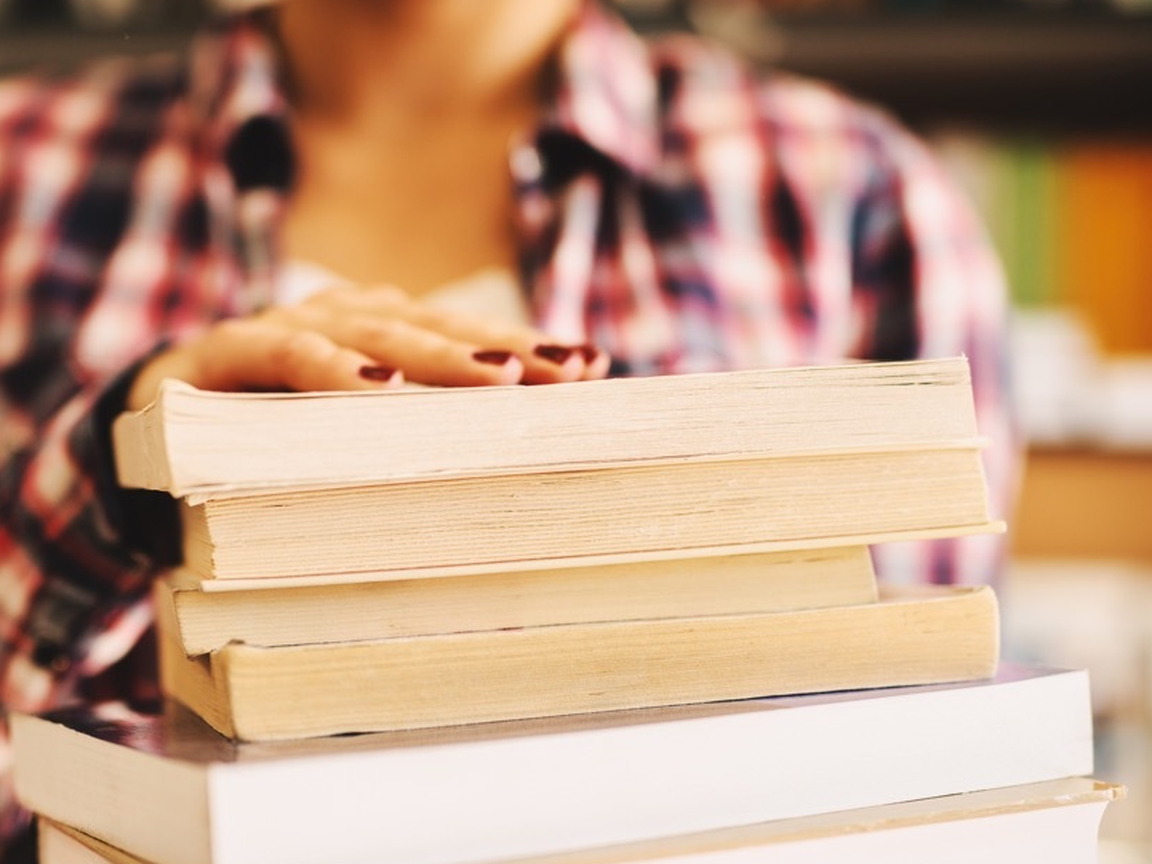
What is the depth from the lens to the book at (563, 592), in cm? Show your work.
Edges: (168, 615), (876, 587)
Physical span across the line of sight ≈ 19.2 cm
Span in pixels = √((876 - 168)² + (615 - 587)²) = 709 px
Focal length ≈ 1310 px
Distance from the camera = focal length × physical span / span in pixels = 1310 × 19.2 / 709 = 35.5 cm
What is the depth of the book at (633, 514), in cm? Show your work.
Edges: (185, 539), (988, 488)
Physical span across the line of sight ≈ 21.2 cm
Span in pixels = √((988 - 185)² + (539 - 488)²) = 805 px
Distance from the camera = focal length × physical span / span in pixels = 1310 × 21.2 / 805 = 34.5 cm
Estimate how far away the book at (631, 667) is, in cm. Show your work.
Edges: (161, 661), (996, 667)
Physical span across the line of sight ≈ 22.4 cm
Span in pixels = √((996 - 161)² + (667 - 661)²) = 835 px
Distance from the camera = focal length × physical span / span in pixels = 1310 × 22.4 / 835 = 35.1 cm
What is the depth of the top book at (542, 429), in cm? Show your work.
Edges: (112, 440), (977, 418)
Physical span across the line of sight ≈ 22.2 cm
Span in pixels = √((977 - 112)² + (440 - 418)²) = 865 px
Distance from the camera = focal length × physical span / span in pixels = 1310 × 22.2 / 865 = 33.6 cm
